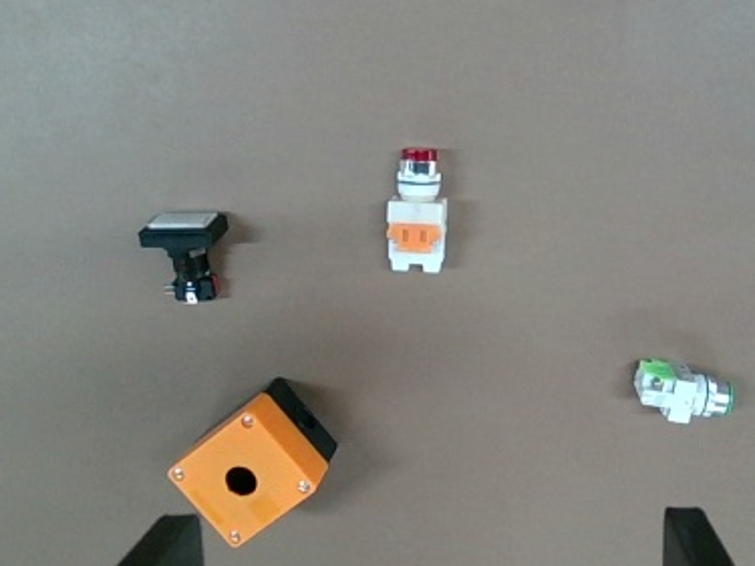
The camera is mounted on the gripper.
**Question:** Side of the orange box at [264, 458] with respect to the end effector: left or right? Format: JSON
**Answer:** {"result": "left"}

**Question:** How far does the TCP still need to travel forward to reach the level of the orange box at [264, 458], in inches? Format: JSON
**Answer:** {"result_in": 13.6}

